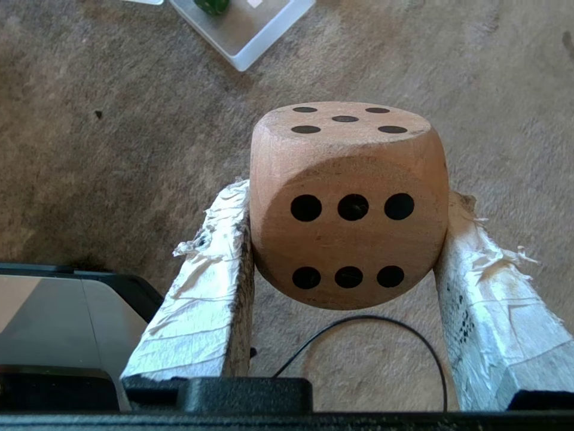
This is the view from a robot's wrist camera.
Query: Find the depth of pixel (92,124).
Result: 690 millimetres
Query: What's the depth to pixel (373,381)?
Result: 634 millimetres
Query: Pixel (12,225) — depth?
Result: 686 millimetres
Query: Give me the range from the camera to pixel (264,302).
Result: 648 millimetres
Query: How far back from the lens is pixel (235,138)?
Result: 673 millimetres
